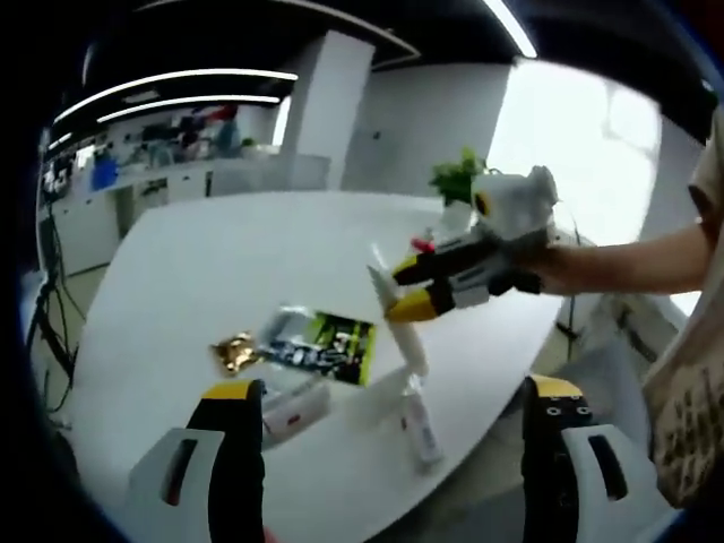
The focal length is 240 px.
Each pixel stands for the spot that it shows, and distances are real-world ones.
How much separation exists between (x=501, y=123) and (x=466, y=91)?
1.939 ft

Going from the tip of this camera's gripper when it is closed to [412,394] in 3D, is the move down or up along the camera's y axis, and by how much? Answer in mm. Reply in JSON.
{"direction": "down", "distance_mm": 77}

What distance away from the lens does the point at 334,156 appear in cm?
263.0

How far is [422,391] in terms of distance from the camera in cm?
28.2

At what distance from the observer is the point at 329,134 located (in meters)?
2.399

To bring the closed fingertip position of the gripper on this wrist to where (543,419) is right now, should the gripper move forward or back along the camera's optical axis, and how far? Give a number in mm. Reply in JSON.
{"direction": "back", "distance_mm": 60}

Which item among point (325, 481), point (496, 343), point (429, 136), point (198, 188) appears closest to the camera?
point (325, 481)

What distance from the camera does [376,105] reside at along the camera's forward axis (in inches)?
110.10

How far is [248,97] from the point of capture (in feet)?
11.254

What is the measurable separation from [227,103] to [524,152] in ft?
18.006

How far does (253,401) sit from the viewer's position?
0.080 meters

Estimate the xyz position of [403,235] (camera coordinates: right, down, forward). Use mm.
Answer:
(61, -143, 795)

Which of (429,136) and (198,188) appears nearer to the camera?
(198,188)

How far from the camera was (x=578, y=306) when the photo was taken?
66.02 inches

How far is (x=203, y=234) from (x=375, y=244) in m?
0.499

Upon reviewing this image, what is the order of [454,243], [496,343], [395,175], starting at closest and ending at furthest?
[454,243], [496,343], [395,175]

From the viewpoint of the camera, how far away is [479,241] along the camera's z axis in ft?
0.793

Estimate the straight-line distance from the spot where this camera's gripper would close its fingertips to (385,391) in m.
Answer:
0.173

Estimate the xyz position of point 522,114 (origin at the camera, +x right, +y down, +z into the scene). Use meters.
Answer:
(1.362, -1.627, 1.681)

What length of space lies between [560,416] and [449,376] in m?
0.266

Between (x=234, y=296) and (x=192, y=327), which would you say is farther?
(x=234, y=296)

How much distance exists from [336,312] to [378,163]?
3.089m

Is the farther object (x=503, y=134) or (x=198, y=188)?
(x=503, y=134)

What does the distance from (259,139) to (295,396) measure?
5.778 m

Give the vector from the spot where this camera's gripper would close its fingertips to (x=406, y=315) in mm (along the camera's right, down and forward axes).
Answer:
(22, -17, 93)

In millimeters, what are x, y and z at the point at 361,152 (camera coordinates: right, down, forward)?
(-344, -1844, 3155)

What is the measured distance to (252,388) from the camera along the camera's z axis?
88mm
